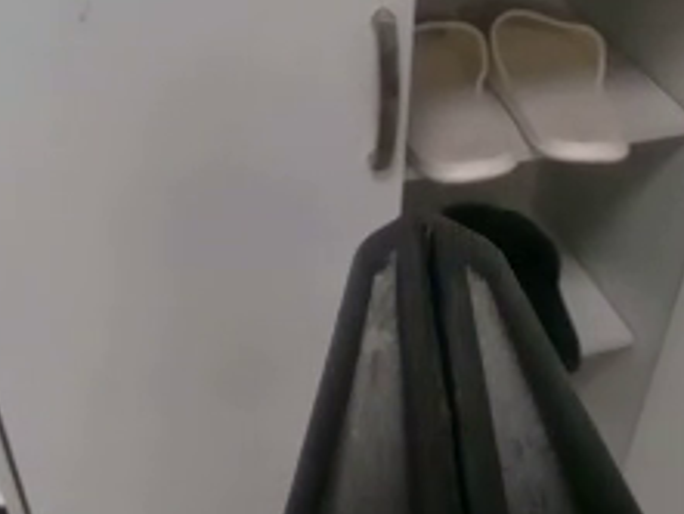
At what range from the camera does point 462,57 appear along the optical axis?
67.2 centimetres

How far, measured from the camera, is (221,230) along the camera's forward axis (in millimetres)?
517

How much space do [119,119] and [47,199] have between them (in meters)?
0.052

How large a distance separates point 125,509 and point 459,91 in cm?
33.7

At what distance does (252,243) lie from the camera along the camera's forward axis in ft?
1.730

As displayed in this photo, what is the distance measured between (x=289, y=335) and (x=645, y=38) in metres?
0.336

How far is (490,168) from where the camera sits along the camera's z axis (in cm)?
60.6

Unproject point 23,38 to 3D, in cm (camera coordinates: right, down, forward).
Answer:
(-13.0, -8.9, 41.9)

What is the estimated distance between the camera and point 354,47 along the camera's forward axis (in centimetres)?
47.5

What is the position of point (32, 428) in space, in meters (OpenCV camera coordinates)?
(-0.170, 0.094, 0.556)

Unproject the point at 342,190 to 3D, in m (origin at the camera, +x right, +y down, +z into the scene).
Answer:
(0.000, -0.034, 0.526)

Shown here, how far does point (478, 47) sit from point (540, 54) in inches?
1.84

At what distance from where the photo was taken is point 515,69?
67.7 cm

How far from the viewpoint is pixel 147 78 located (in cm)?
45.0

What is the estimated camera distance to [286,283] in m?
0.553

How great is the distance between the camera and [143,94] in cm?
45.3
